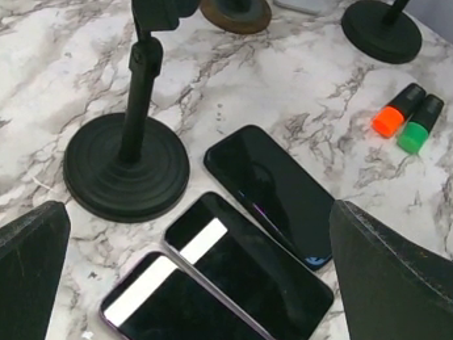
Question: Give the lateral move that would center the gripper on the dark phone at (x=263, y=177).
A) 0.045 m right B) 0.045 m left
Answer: A

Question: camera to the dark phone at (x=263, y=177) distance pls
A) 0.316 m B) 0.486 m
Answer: B

